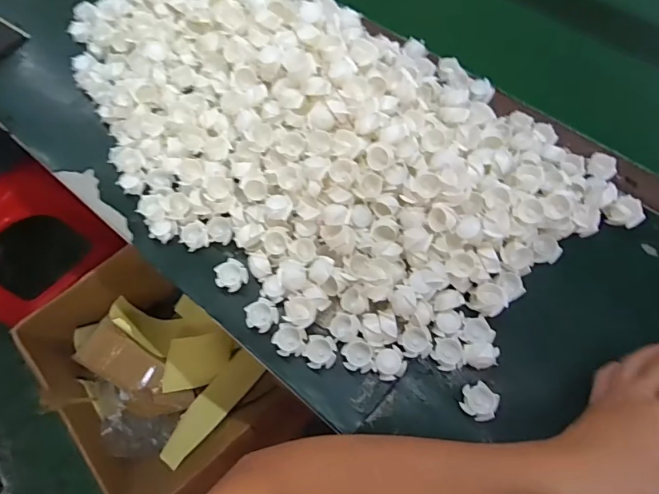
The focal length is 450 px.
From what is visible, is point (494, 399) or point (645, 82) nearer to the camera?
point (494, 399)

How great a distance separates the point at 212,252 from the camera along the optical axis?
0.501m

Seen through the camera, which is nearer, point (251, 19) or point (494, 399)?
point (494, 399)

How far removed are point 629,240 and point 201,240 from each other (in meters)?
0.465

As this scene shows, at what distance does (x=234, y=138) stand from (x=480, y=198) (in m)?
0.275

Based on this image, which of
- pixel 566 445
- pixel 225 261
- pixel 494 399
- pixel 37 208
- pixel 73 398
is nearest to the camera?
pixel 566 445

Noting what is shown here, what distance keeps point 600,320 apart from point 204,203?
482 mm

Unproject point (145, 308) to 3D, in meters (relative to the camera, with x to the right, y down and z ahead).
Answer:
(-0.419, 0.140, 1.038)

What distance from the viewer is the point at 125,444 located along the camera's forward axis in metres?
0.859

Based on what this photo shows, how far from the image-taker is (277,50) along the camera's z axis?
0.494 metres

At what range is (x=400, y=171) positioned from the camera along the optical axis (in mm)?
467

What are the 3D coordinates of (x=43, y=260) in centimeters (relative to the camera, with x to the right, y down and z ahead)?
(-93.0, 4.6, 147.6)

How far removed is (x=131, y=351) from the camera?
0.983 metres

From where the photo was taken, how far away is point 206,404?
87.5cm

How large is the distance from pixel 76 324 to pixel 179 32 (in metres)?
0.629

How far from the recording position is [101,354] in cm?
94.9

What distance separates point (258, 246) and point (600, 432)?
0.349 m

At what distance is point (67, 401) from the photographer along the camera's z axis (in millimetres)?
801

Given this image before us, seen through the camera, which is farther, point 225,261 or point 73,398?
point 73,398

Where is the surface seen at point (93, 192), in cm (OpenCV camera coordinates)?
(-28.8, -6.7, 55.3)

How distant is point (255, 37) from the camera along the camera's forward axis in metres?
0.502

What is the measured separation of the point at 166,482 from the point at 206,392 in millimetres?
182

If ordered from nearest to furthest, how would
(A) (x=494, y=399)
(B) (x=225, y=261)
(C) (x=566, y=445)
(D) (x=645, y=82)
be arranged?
(C) (x=566, y=445), (A) (x=494, y=399), (B) (x=225, y=261), (D) (x=645, y=82)
